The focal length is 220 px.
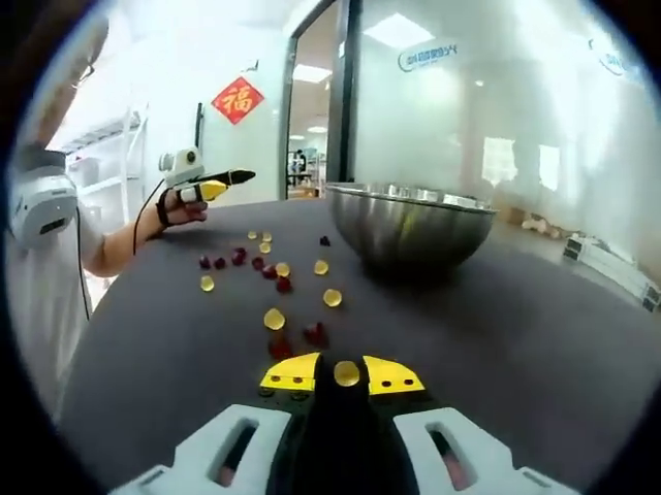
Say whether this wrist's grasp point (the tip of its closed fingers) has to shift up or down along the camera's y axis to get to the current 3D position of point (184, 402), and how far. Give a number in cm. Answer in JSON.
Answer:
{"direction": "down", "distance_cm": 2.3}

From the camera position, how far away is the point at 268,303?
17.1cm

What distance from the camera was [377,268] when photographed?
247 millimetres

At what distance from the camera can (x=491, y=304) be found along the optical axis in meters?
0.175

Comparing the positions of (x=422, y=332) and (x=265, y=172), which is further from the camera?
(x=265, y=172)

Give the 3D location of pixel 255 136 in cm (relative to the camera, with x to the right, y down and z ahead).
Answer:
(-71.0, -97.3, 154.2)

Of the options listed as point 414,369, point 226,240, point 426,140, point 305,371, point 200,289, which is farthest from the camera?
point 426,140

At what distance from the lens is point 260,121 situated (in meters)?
1.507

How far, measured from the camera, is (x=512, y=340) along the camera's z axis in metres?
0.123

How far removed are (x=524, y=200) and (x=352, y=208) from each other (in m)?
0.471

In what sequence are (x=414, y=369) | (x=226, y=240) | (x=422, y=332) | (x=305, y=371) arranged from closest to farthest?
(x=305, y=371) → (x=414, y=369) → (x=422, y=332) → (x=226, y=240)

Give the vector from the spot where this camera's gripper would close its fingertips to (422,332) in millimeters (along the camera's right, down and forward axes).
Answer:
(49, 3, 16)

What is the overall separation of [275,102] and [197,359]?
78.32 inches

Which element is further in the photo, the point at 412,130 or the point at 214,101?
the point at 214,101

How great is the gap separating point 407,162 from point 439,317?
622 millimetres

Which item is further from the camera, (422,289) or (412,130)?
(412,130)

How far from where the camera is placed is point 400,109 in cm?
61.1

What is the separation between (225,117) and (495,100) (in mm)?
1868

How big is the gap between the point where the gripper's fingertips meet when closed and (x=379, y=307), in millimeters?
52

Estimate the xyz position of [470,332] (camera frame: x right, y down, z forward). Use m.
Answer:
(0.101, 0.062, 0.140)

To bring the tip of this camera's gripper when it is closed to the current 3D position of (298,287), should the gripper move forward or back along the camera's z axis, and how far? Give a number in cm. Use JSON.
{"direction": "forward", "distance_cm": 7.5}

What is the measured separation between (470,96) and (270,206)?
66.0cm

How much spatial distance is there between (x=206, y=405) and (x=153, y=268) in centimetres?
23.0

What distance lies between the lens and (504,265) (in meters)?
0.274

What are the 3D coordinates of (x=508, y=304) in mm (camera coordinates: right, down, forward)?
(175, 54, 173)

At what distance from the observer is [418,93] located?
524 mm

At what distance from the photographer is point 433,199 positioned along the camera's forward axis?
0.280 meters
